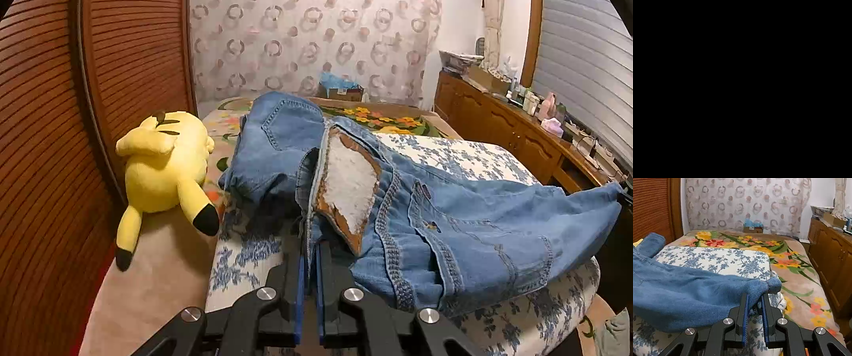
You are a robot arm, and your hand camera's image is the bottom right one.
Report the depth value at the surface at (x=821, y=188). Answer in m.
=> 1.451 metres from the camera.
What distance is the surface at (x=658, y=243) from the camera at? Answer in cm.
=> Close to 54.2 centimetres.
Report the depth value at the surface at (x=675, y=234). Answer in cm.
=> It's roughly 137.6 centimetres from the lens.
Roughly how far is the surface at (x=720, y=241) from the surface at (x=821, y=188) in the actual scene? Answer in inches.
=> Roughly 71.7 inches.
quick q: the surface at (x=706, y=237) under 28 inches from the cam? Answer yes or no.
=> No
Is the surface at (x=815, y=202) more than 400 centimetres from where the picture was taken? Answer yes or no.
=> No
